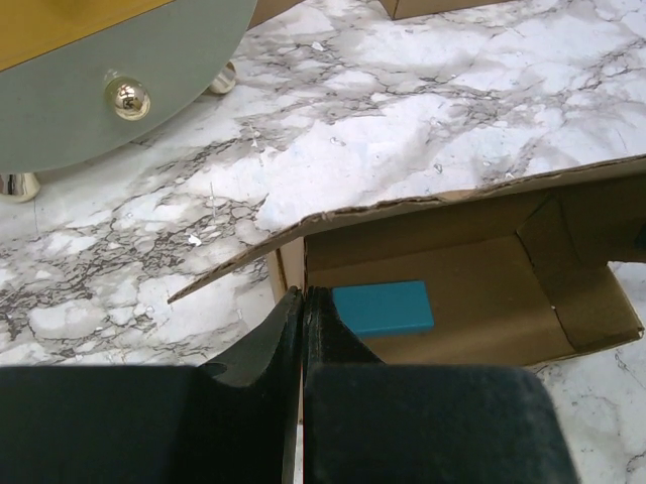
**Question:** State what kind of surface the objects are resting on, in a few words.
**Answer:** A white and grey marble-patterned surface

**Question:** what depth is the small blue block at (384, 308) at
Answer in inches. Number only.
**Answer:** 9.3

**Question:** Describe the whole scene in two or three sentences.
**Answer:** A dark gripper reaches in from the bottom of the view towards an open brown cardboard box with a blue rectangular block inside. At the upper left is a grey-green object with a rounded edge, shiny metallic knobs and a yellow-orange top. Everything rests on a white surface with grey marble veining, and parts of other brown cardboard items show at the top edge.

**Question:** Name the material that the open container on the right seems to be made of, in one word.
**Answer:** Cardboard

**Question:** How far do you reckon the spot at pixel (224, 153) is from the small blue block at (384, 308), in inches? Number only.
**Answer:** 6.2

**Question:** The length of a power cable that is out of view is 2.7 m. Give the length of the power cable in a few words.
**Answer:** 2.7 m

